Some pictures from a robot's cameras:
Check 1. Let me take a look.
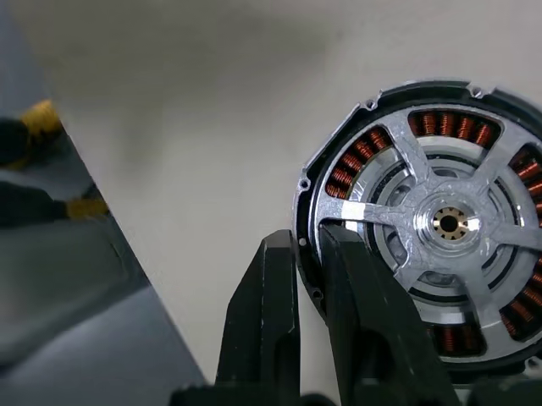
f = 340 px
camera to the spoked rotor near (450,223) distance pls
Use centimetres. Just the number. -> 9.3
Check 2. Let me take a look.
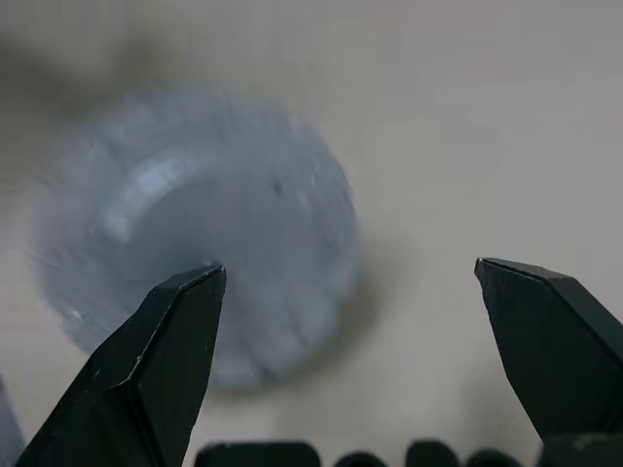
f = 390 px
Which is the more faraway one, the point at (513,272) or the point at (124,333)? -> point at (513,272)
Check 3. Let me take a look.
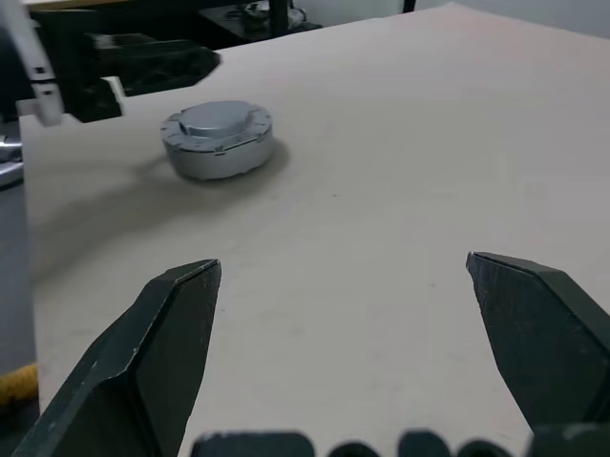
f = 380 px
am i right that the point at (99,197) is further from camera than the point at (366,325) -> Yes.
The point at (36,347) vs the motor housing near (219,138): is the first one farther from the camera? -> No.
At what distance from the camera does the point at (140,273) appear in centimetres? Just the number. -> 22.7
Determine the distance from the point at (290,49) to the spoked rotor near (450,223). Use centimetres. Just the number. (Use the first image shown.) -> 9.4
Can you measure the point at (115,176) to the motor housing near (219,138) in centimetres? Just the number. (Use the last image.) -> 9.9
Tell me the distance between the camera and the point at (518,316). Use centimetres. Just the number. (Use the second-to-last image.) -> 8.2
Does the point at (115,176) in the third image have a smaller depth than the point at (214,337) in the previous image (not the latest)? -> No.
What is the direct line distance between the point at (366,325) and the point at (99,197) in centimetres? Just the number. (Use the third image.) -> 22.7
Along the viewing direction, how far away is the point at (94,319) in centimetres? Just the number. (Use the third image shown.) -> 20.4
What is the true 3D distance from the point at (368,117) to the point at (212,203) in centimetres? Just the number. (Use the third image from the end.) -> 6.7
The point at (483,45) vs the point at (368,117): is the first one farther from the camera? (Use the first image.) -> Yes.
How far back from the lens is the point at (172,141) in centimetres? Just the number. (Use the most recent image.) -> 28.8
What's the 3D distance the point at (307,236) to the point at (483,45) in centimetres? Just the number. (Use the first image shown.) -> 10.8
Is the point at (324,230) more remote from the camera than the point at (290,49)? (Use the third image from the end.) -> No.
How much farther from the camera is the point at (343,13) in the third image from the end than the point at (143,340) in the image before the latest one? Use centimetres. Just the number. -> 7.4
